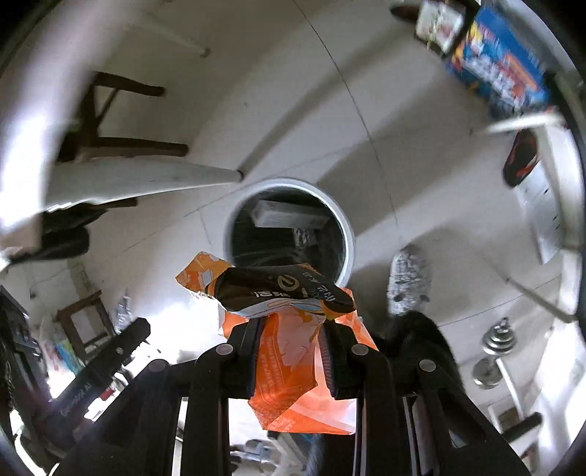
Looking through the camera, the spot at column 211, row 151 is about 25.6 in away.
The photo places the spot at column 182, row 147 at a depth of 25.9 in.
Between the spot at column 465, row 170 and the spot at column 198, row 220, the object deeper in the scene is the spot at column 198, row 220.
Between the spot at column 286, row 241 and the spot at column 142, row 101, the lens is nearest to the spot at column 286, row 241.
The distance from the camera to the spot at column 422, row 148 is 18.8 in.
